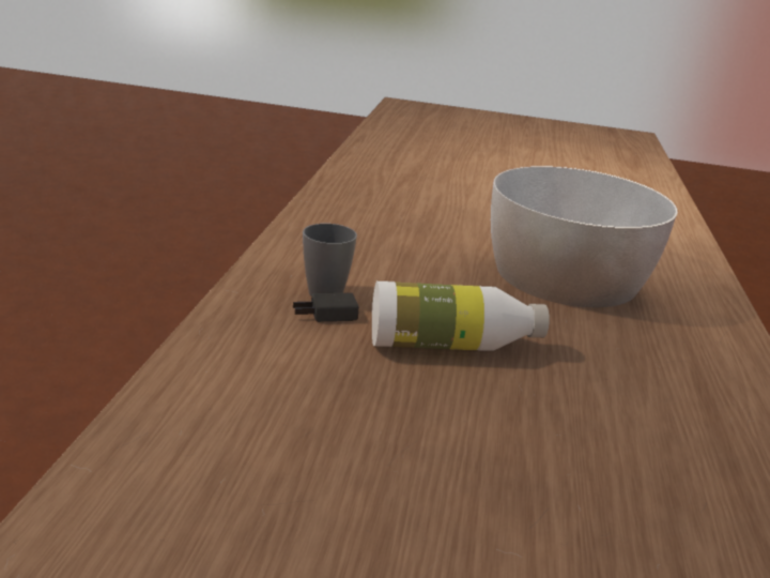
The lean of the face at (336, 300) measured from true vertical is 89°.
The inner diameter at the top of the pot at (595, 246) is 19.0 cm.
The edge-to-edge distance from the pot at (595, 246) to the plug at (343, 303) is 17.7 cm.
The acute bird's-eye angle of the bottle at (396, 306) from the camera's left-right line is 5°.
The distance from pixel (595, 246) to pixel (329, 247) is 25.6 cm.
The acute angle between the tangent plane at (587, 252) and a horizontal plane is 84°.
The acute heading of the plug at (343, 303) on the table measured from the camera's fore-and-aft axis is 73°.
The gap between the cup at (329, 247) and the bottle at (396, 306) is 5.3 cm.
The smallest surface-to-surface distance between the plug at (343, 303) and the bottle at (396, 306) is 1.6 cm.
